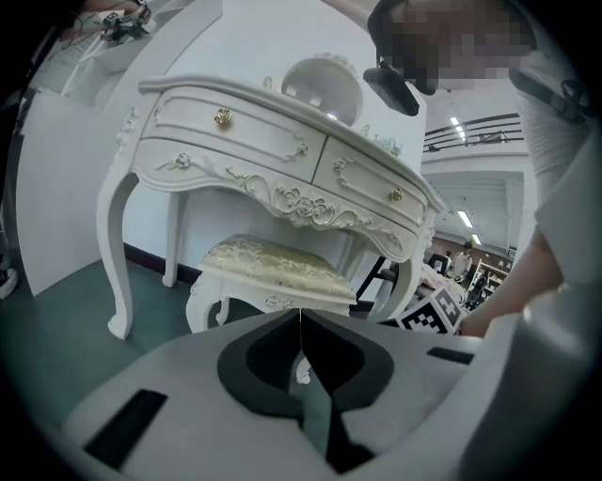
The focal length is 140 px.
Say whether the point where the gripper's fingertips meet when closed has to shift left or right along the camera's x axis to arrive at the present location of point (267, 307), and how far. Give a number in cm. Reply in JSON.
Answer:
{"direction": "left", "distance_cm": 6.9}

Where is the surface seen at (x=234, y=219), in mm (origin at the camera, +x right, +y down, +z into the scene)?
(-288, -96, 616)

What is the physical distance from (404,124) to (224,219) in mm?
1278

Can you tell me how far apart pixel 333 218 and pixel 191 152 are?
29.8 cm

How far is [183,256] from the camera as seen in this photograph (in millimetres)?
594

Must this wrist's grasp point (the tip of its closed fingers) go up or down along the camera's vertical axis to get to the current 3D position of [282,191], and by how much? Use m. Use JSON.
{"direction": "up", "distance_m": 0.144}

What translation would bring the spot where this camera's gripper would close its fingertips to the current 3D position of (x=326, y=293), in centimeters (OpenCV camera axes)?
(5.3, 6.0, 17.8)

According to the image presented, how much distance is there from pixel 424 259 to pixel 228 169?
3.589 feet

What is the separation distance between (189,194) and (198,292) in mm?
512

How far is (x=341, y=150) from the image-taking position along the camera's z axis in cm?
26.5

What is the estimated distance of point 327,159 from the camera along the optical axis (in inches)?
10.39

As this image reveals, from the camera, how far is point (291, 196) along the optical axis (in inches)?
10.24

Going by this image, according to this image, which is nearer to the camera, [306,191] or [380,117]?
[306,191]

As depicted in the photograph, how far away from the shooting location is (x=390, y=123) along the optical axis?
2.097 feet

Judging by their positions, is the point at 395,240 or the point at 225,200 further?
the point at 225,200

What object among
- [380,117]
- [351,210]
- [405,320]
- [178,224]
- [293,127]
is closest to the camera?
[405,320]

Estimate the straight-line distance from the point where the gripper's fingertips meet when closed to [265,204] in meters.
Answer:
0.196

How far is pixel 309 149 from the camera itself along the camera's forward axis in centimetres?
25.2

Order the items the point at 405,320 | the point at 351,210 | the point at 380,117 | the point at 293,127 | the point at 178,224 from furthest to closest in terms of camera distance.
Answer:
the point at 380,117 → the point at 178,224 → the point at 351,210 → the point at 293,127 → the point at 405,320

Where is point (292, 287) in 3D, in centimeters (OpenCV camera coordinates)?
(-1.1, 9.3, 26.8)

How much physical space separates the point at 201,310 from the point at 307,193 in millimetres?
323

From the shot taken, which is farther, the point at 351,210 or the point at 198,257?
the point at 198,257

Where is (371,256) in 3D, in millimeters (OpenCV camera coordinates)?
(420, 96, 761)

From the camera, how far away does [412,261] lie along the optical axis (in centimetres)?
39.1

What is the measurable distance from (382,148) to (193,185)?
39.5cm

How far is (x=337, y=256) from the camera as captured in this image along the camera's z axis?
804 millimetres

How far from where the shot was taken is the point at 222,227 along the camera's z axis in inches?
24.08
